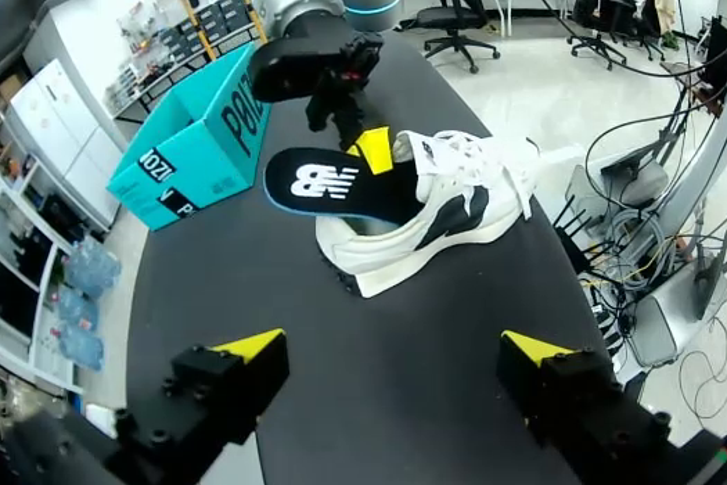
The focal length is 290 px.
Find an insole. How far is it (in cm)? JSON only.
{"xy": [309, 182], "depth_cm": 22.8}
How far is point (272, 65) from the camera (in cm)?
20.0
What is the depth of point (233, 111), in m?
0.428
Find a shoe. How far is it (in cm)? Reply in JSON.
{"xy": [475, 184], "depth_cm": 28.0}
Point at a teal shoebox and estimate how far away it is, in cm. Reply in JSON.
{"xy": [193, 154], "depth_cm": 37.1}
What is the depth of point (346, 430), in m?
0.243
